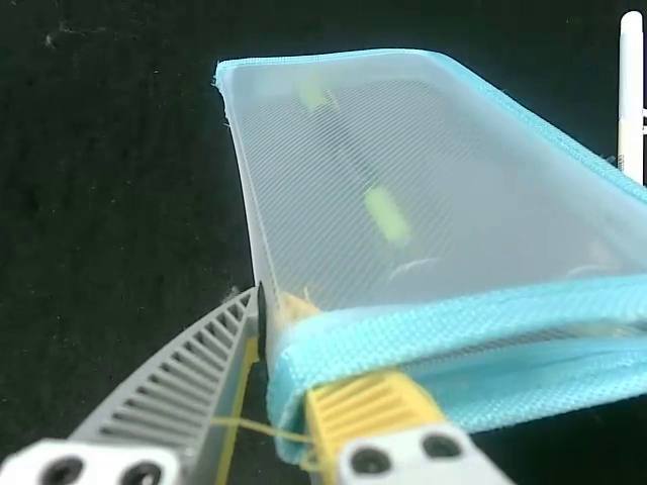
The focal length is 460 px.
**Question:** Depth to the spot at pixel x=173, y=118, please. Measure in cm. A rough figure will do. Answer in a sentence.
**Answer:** The spot at pixel x=173, y=118 lies at roughly 26 centimeters from the camera.

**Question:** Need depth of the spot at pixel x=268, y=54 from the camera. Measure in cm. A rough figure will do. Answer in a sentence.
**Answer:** In camera coordinates, the spot at pixel x=268, y=54 has a depth of 27 centimeters.

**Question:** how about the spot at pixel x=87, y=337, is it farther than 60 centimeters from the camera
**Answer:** No.

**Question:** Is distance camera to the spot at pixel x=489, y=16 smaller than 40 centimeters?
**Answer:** Yes.

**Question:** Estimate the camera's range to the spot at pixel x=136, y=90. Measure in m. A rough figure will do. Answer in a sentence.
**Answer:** The spot at pixel x=136, y=90 lies at roughly 0.27 meters from the camera.

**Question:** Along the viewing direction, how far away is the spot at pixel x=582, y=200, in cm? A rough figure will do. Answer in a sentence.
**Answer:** Seen from the camera, the spot at pixel x=582, y=200 lies at a depth of 20 centimeters.

